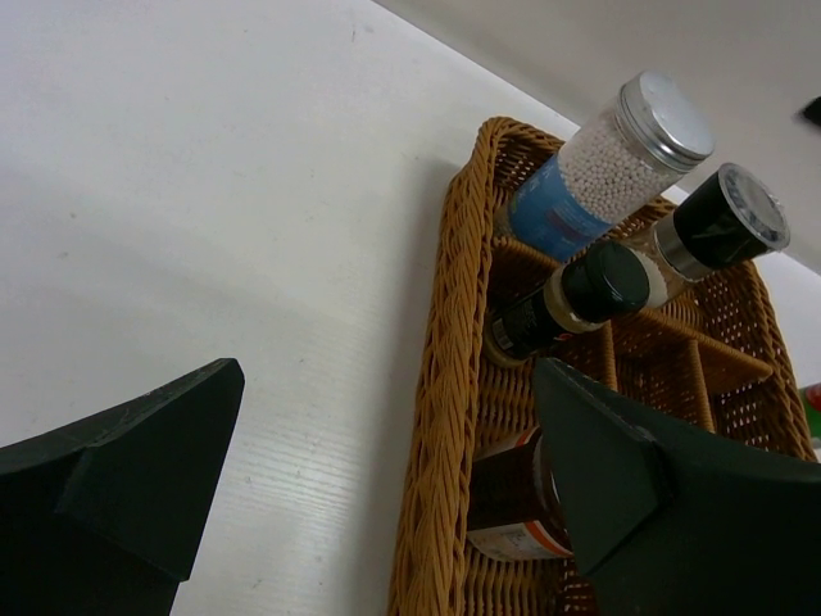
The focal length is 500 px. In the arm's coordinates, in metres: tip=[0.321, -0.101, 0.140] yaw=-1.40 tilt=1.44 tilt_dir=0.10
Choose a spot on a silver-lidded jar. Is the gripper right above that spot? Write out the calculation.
Silver-lidded jar: at (651, 135)
Going straight down, the gripper lands at: (272, 467)
Gap right in the image ≈ 0.133 m
Gap up in the image ≈ 0.145 m
Image right, in the arm's axes = (cos(yaw), sin(yaw)) = (cos(-1.40), sin(-1.40)) = (0.170, -0.985)
Image up, in the arm's axes = (-sin(yaw), cos(yaw)) = (0.985, 0.170)
Move = gap right * image right + gap up * image up = 0.133 * (0.170, -0.985) + 0.145 * (0.985, 0.170) = (0.165, -0.106) m
Goal = tip + move = (0.321, -0.101) + (0.165, -0.106) = (0.486, -0.207) m
Length of the move = sqrt(0.165^2 + (-0.106)^2) = 0.196 m
Lined up (within 0.02 m)? 0.196 >= 0.02, so no
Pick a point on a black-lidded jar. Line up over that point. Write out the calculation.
Black-lidded jar: at (603, 285)
Going straight down, the gripper lands at: (272, 467)
Gap right in the image ≈ 0.124 m
Gap up in the image ≈ 0.076 m
Image right, in the arm's axes = (cos(yaw), sin(yaw)) = (cos(-1.40), sin(-1.40)) = (0.170, -0.985)
Image up, in the arm's axes = (-sin(yaw), cos(yaw)) = (0.985, 0.170)
Move = gap right * image right + gap up * image up = 0.124 * (0.170, -0.985) + 0.076 * (0.985, 0.170) = (0.096, -0.109) m
Goal = tip + move = (0.321, -0.101) + (0.096, -0.109) = (0.417, -0.210) m
Length of the move = sqrt(0.096^2 + (-0.109)^2) = 0.145 m
Lined up before moving (within 0.02 m)? 0.145 >= 0.02, so no
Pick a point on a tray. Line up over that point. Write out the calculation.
Tray: at (706, 359)
Going straight down, the gripper lands at: (272, 467)
Gap right in the image ≈ 0.299 m
Gap up in the image ≈ 0.099 m
Image right, in the arm's axes = (cos(yaw), sin(yaw)) = (cos(-1.40), sin(-1.40)) = (0.170, -0.985)
Image up, in the arm's axes = (-sin(yaw), cos(yaw)) = (0.985, 0.170)
Move = gap right * image right + gap up * image up = 0.299 * (0.170, -0.985) + 0.099 * (0.985, 0.170) = (0.148, -0.278) m
Goal = tip + move = (0.321, -0.101) + (0.148, -0.278) = (0.469, -0.379) m
Length of the move = sqrt(0.148^2 + (-0.278)^2) = 0.315 m
Lined up before moving (within 0.02 m)? 0.315 >= 0.02, so no
